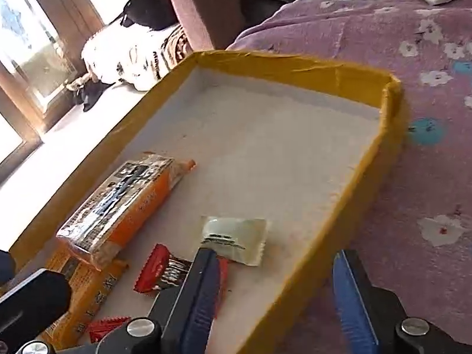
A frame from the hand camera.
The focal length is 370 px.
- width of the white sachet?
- 27 mm.
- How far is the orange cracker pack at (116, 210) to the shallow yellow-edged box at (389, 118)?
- 199 mm.
